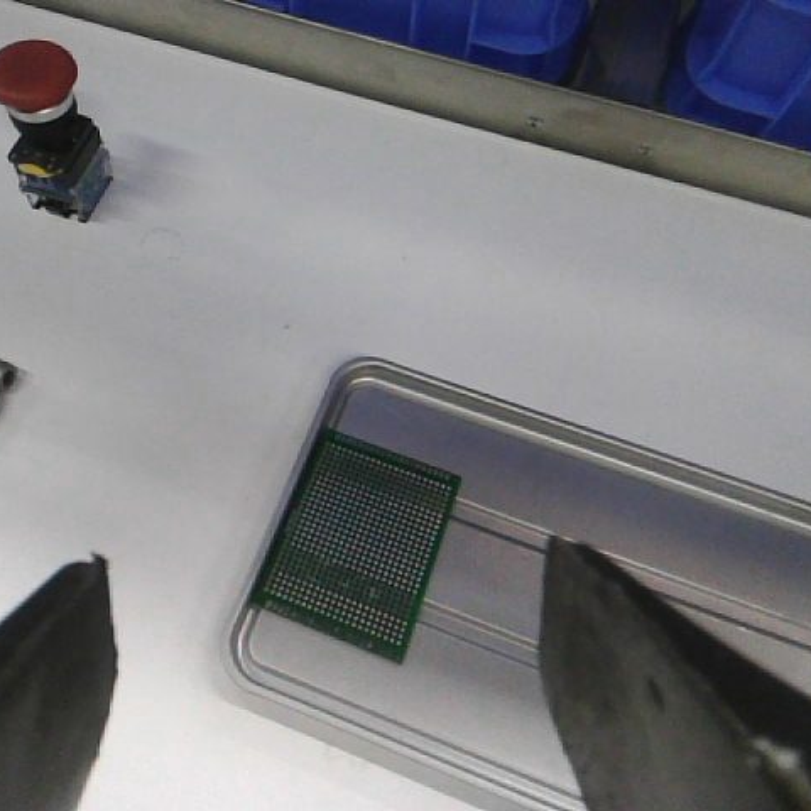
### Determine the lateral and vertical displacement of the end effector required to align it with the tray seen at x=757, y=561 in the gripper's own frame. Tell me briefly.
The gripper should go 16.7 cm right and 10.2 cm down.

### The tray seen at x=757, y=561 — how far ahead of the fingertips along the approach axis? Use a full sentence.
The approach depth from the fingertips to the tray seen at x=757, y=561 is about 17.3 cm.

